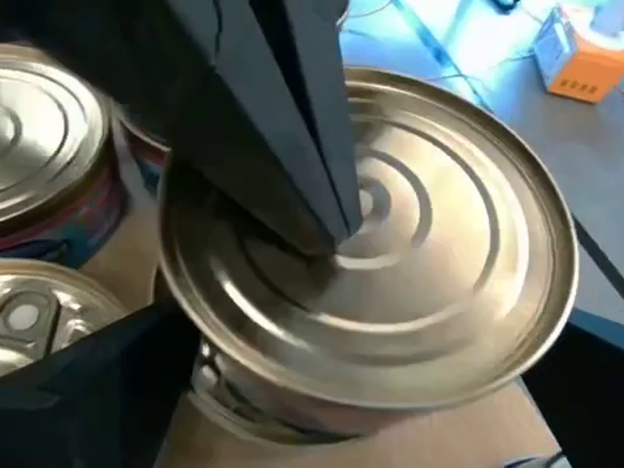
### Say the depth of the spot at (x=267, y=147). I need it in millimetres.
73 mm, roughly.

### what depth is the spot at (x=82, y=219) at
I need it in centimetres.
About 14.1 cm from the camera.

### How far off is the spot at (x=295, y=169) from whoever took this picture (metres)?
Approximately 0.077 m.

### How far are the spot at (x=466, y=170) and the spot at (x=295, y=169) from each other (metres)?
Looks like 0.044 m.

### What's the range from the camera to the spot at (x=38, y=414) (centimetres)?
It's about 5.4 cm away.

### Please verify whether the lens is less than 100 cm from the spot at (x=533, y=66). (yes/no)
no

